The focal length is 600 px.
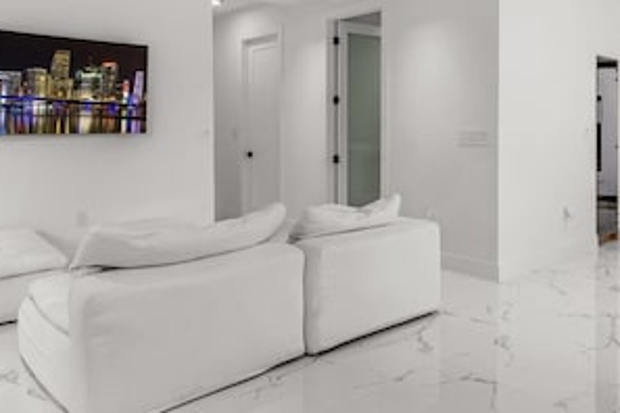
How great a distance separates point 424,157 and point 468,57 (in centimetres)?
97

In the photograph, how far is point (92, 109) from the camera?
5007 mm

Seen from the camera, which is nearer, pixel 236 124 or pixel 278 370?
pixel 278 370

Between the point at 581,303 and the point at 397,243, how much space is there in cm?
151

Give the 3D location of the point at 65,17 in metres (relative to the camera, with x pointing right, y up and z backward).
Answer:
(-2.01, 1.57, -4.84)

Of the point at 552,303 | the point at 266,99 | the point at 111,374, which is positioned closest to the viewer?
the point at 111,374

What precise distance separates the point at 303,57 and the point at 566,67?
8.97 ft

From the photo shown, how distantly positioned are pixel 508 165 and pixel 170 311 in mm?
3131

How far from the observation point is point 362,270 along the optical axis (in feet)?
10.9

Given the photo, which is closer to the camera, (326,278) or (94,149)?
(326,278)

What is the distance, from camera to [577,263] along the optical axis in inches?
203

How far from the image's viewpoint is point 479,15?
4.60 m

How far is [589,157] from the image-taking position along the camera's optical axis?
5.61 meters

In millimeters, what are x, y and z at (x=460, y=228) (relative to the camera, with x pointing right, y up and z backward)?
(1255, -161, -4970)

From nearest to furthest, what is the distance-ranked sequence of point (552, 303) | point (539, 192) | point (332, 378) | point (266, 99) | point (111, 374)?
point (111, 374)
point (332, 378)
point (552, 303)
point (539, 192)
point (266, 99)

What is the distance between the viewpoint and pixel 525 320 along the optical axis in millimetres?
3764

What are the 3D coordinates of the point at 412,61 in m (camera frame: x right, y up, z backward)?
(0.92, 1.32, -5.20)

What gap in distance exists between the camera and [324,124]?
630cm

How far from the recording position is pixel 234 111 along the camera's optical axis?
7.57 metres

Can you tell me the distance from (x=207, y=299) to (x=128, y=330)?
1.16ft

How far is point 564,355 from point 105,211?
3790 millimetres

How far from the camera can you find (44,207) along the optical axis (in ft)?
16.1

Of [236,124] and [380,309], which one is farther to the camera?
[236,124]
